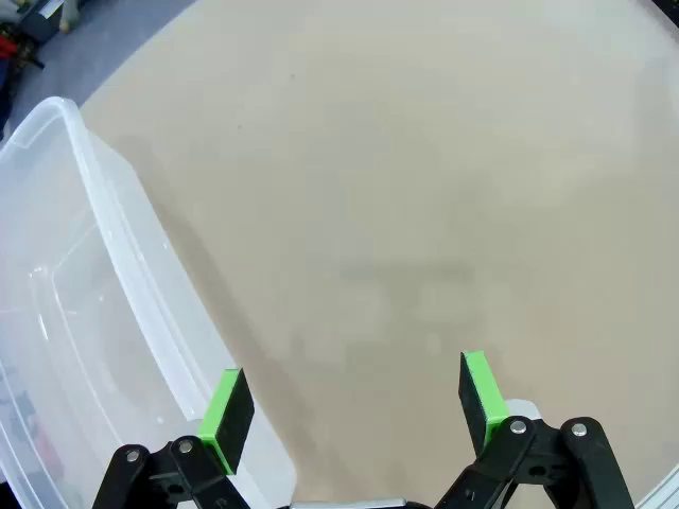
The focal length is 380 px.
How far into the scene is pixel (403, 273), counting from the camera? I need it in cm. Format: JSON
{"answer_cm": 24.8}
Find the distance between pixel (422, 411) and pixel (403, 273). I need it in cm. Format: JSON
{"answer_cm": 9.3}
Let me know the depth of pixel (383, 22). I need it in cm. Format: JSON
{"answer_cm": 27.2}
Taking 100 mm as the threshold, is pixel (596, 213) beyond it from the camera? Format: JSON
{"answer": true}
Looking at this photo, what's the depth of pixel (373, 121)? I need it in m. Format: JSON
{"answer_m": 0.263}
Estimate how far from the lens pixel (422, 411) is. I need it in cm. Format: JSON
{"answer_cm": 23.4}
